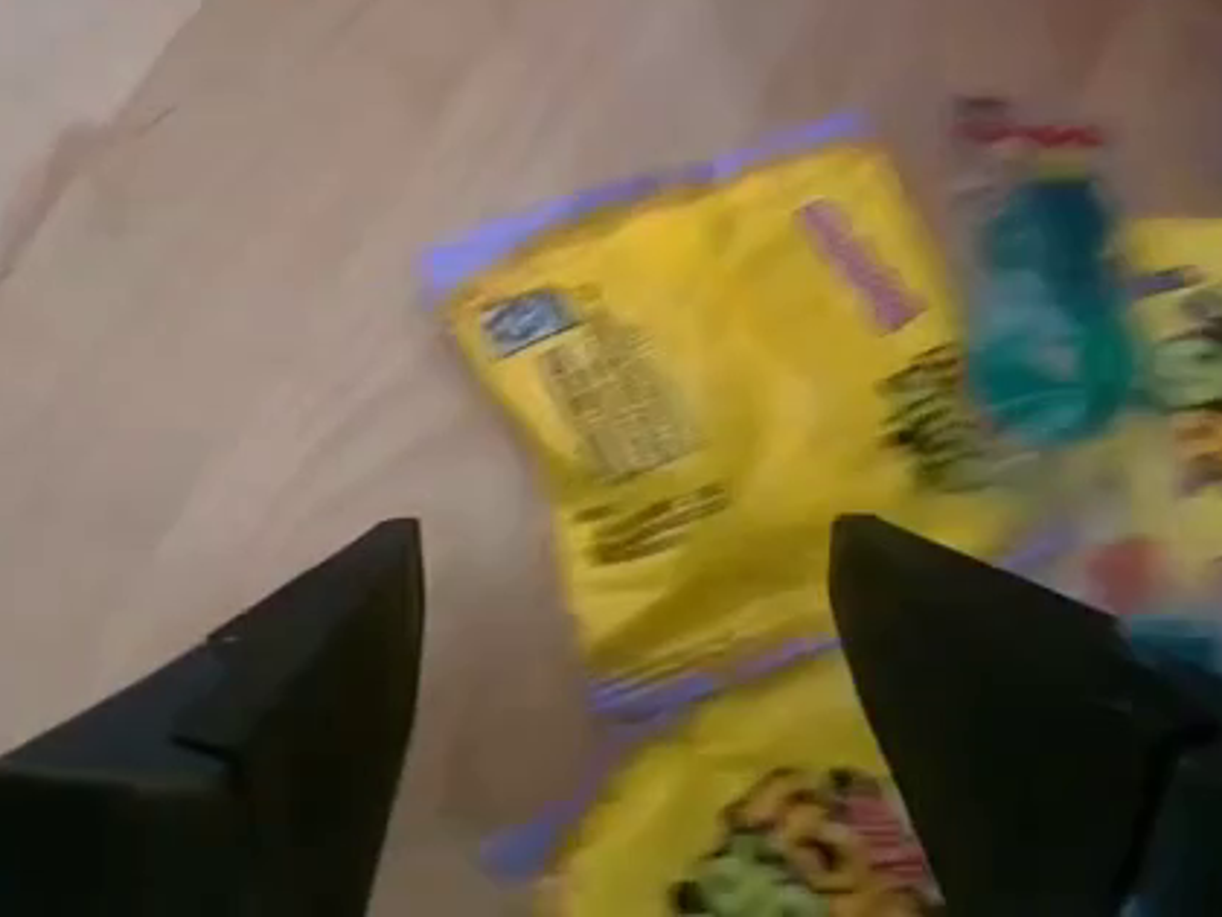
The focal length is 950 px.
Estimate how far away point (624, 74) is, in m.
0.162
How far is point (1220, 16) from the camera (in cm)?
16.9
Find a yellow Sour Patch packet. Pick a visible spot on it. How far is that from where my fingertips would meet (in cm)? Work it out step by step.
Where the fingertips would meet: at (621, 567), depth ≈ 11.0 cm
Yellow Sour Patch packet: at (711, 336), depth ≈ 14.7 cm
Ahead = object depth - fingertip depth = 14.7 - 11.0 = 3.7 cm
Right of the fingertips ≈ 1.7 cm
Down from the fingertips ≈ -2.9 cm
Distance = √(ahead² + right² + down²) = √(3.7² + 1.7² + (-2.9)²) = 5.0 cm
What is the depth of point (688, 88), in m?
0.162
